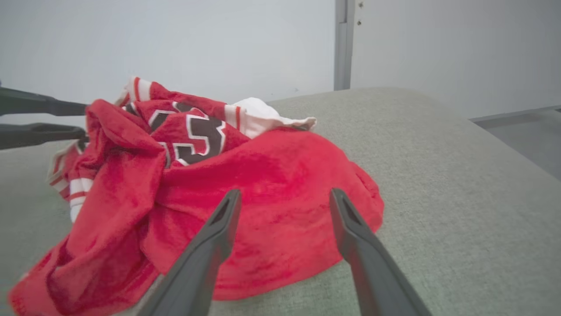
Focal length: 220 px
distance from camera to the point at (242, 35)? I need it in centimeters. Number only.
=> 48.7
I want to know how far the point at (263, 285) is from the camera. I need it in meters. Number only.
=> 0.141
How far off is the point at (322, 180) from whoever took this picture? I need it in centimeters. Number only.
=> 18.4
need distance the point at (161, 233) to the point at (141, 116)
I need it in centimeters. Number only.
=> 10.1
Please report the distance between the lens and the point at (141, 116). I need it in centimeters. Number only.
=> 18.6
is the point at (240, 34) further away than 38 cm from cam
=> Yes
